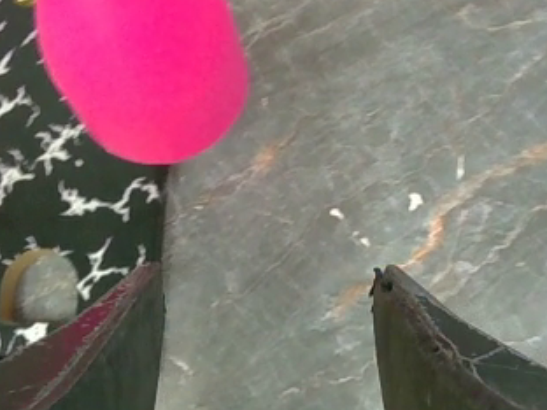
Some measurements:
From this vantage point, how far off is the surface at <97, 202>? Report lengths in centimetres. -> 41.9 centimetres
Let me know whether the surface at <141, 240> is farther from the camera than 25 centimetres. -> yes
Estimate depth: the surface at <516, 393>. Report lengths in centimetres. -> 8.1 centimetres
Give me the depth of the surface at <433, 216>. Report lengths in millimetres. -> 406 millimetres
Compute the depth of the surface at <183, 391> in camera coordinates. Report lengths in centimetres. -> 40.5 centimetres
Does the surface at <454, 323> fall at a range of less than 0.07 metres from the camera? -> no
